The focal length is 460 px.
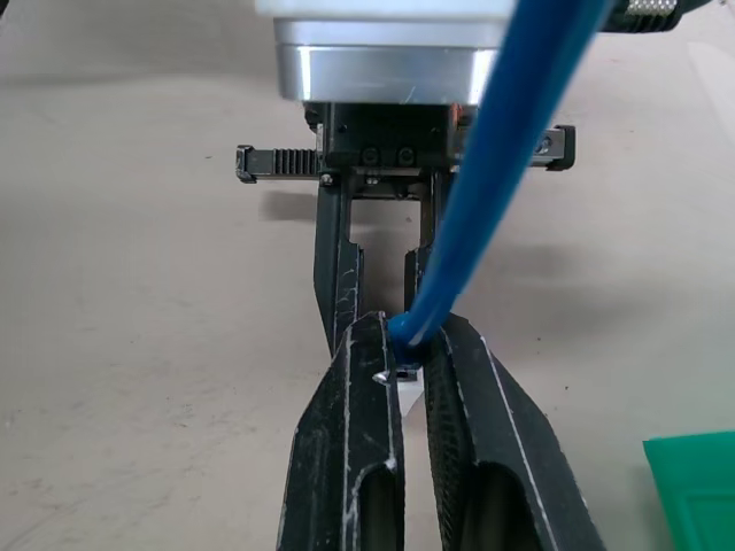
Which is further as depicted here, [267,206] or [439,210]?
[267,206]

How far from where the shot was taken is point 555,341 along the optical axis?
16.2 centimetres

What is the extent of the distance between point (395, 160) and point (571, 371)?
9.6 centimetres

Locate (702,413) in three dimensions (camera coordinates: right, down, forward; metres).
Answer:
(0.117, 0.048, 0.155)

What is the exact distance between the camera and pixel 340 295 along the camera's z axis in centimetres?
13.7

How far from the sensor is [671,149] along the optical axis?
207 millimetres

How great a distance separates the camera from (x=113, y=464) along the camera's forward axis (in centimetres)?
13.9

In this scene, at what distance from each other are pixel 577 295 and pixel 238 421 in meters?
0.129

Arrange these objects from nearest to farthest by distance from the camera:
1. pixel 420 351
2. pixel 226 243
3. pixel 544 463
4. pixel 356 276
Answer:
1. pixel 544 463
2. pixel 420 351
3. pixel 356 276
4. pixel 226 243

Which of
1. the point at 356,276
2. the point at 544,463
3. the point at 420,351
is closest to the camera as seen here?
the point at 544,463

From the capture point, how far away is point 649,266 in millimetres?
179

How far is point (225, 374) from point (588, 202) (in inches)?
6.24

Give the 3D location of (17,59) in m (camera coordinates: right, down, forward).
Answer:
(-0.157, -0.099, 0.204)

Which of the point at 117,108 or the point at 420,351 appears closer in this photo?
the point at 420,351

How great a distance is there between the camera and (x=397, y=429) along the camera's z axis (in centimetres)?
6.3

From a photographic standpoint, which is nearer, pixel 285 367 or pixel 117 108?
pixel 285 367

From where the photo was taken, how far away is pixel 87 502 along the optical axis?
0.441ft

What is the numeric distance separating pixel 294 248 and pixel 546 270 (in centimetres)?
9.6

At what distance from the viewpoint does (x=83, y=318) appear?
0.157m

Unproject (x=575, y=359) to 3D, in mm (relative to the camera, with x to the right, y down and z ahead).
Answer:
(75, 30, 160)

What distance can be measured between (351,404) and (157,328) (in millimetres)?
115

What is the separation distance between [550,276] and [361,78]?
11.5 centimetres

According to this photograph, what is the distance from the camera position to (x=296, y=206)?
0.591 feet
